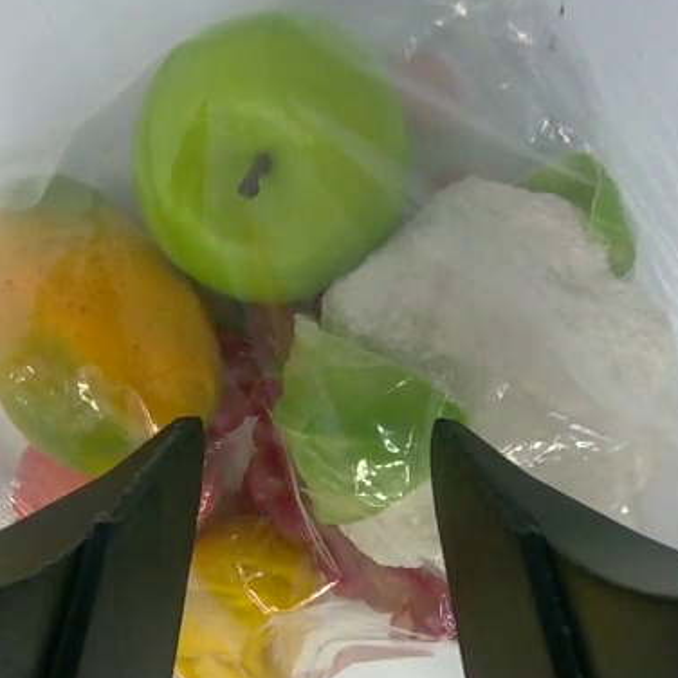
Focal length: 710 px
Measuring how far the orange-yellow fruit located at <96, 338> is from the green apple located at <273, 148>, with the tape's end hooked on the green apple, which way does the tape run across the photo: right or left?

left

To nudge the orange-yellow fruit located at <96, 338> with the gripper, which way should the gripper head, left or right, from the camera's view?

left

